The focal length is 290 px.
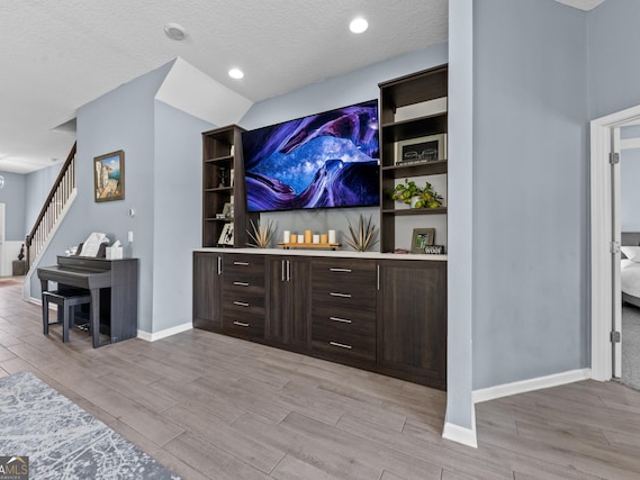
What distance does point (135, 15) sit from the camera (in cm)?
237

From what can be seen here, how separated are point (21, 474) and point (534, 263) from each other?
331 centimetres

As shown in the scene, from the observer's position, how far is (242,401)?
1970mm

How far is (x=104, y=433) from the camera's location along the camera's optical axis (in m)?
1.63

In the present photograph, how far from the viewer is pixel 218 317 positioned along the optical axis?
10.9 ft

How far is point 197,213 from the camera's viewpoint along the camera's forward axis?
11.9 feet

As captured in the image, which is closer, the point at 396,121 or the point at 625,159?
the point at 396,121

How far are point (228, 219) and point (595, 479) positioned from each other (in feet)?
11.6

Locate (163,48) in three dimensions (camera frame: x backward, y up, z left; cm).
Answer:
(-280, 187, 153)

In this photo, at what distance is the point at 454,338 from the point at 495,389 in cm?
83

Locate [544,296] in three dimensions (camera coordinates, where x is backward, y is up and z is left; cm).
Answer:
(-224, -44, -174)

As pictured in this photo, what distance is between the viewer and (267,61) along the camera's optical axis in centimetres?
296

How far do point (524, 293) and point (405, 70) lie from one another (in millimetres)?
2279

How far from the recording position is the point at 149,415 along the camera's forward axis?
180 cm

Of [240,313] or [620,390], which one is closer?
[620,390]

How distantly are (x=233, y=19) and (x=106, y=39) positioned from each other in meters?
1.29

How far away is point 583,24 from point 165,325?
192 inches

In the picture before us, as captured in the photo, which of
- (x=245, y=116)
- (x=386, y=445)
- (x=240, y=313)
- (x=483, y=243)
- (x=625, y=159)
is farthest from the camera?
(x=625, y=159)

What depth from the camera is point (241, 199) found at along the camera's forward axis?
3.53 metres

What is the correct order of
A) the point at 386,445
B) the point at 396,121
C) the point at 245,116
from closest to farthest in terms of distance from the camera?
the point at 386,445 → the point at 396,121 → the point at 245,116

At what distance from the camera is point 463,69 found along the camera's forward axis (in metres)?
1.63

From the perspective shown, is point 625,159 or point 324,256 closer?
point 324,256

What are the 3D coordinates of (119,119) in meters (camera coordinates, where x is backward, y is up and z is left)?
(-3.53, 1.48, 2.47)
